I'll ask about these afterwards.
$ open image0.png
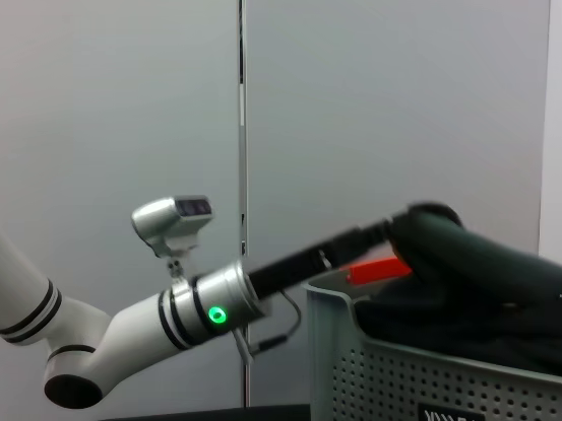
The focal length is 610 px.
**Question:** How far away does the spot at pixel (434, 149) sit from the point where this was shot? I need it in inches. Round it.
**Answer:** Roughly 31 in

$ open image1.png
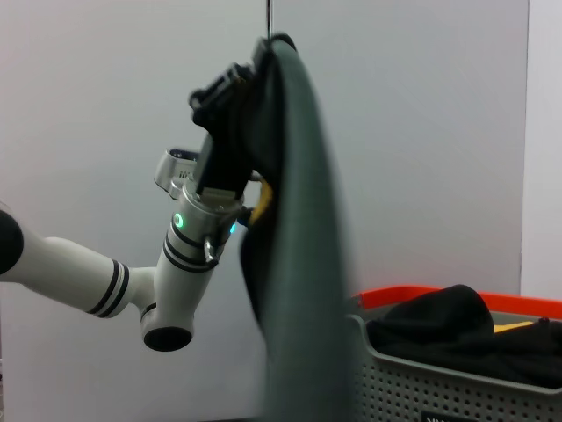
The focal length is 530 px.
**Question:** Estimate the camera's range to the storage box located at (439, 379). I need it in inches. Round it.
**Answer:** Roughly 20 in

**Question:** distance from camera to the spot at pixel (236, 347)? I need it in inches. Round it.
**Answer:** Roughly 30 in

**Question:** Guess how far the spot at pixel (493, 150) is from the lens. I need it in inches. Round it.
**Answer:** Roughly 32 in

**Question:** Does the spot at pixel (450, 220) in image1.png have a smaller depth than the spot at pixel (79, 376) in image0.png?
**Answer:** No

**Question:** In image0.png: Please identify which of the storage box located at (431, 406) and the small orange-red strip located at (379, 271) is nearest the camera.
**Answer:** The storage box

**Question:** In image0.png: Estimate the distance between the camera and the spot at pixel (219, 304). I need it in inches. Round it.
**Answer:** Roughly 19 in

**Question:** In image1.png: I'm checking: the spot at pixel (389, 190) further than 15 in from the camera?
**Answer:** Yes

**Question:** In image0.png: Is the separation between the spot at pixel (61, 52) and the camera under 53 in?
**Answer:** Yes

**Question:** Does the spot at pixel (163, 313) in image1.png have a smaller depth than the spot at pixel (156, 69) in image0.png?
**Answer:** Yes

